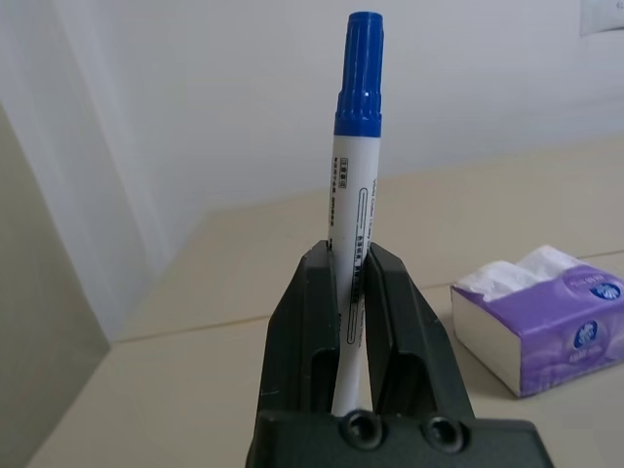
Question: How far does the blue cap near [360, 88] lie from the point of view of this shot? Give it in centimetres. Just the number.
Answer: 10.5

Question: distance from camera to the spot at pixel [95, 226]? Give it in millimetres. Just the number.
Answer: 987

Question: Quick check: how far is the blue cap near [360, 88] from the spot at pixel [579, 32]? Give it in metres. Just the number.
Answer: 1.013

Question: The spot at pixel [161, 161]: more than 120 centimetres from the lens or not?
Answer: no

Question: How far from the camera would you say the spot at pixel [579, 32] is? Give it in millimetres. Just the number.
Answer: 833

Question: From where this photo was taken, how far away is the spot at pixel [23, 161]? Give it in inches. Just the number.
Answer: 33.5

